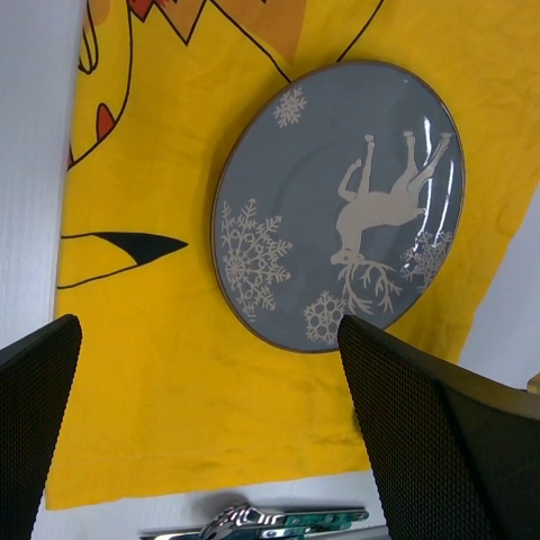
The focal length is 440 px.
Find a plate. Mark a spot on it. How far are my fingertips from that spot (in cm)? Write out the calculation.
Where the fingertips would meet: at (208, 326), depth ≈ 14.9 cm
Plate: at (338, 201), depth ≈ 32.5 cm
Forward = object depth - fingertip depth = 32.5 - 14.9 = 17.6 cm
Right of the fingertips ≈ 9.1 cm
Down from the fingertips ≈ -7.0 cm
Total distance = sqrt(forward^2 + right^2 + down^2) = sqrt(17.6^2 + 9.1^2 + (-7.0)^2) = 21.0 cm
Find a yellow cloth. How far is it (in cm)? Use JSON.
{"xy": [186, 404], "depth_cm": 34.4}
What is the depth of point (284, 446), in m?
0.40
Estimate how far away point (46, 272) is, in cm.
27.5
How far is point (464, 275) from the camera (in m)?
0.40
